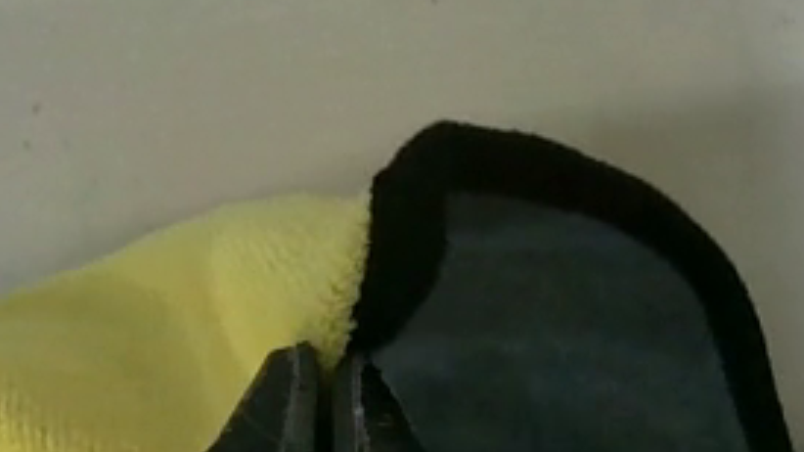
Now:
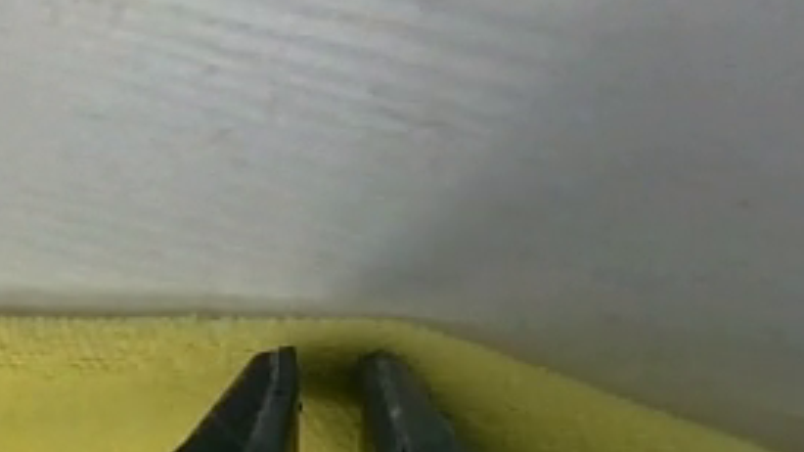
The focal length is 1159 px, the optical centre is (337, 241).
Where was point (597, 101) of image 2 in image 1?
out of view
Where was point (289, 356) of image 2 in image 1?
on the gripper
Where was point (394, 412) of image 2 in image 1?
on the gripper
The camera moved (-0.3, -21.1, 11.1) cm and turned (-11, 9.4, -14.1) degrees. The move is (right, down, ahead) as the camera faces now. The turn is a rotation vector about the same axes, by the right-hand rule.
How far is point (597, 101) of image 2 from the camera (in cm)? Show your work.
Match in image 1: out of view, so can't triangulate
Depth by eye: about 12.5 cm
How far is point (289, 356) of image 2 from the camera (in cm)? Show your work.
Match in image 1: it moves with the camera, so can't triangulate
Depth by eye: about 14.4 cm
